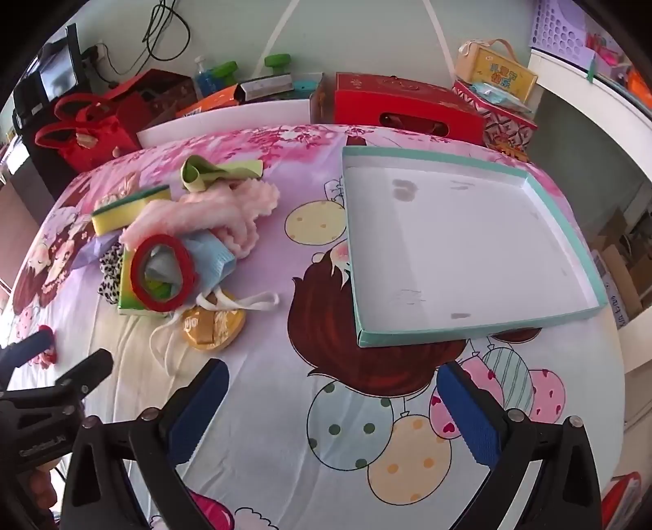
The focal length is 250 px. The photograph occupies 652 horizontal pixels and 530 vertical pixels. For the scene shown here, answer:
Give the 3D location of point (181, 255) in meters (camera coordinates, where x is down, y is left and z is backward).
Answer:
(-0.024, 0.109, -0.160)

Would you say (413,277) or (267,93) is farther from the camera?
(267,93)

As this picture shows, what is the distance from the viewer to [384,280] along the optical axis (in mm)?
201

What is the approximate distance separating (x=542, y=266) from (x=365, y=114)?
414mm

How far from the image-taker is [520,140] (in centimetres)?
43.3

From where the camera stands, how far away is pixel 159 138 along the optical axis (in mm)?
384

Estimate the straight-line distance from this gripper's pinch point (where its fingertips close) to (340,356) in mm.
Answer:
44

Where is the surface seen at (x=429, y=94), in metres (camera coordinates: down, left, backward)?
(-0.447, -0.229, -0.418)

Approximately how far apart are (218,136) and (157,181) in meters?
0.143

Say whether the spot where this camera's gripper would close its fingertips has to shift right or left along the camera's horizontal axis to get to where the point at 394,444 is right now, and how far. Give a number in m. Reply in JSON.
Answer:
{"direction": "right", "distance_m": 0.041}

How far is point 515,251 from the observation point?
0.217 meters

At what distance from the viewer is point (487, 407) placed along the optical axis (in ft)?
0.221

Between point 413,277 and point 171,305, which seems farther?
point 413,277

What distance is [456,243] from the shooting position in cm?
22.2

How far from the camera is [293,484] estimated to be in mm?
123

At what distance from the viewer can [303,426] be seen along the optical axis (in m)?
0.145

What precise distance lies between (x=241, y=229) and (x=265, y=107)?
1.080ft

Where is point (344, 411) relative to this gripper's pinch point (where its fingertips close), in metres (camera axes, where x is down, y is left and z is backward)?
(0.045, -0.008, -0.021)

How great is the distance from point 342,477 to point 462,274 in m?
0.188

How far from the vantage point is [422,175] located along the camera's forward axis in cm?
28.0

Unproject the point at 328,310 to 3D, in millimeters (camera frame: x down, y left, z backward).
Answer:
(17, 1, -190)

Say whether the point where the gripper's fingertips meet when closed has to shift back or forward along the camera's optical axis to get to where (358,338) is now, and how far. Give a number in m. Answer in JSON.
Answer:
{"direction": "forward", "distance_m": 0.031}

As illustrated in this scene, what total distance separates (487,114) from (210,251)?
65.0 cm

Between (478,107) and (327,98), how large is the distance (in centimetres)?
39.8

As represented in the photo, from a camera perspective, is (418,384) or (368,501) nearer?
(368,501)

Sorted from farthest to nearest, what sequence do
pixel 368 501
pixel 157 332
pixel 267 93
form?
pixel 267 93, pixel 157 332, pixel 368 501

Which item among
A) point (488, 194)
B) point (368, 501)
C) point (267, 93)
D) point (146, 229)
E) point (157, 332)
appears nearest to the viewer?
point (368, 501)
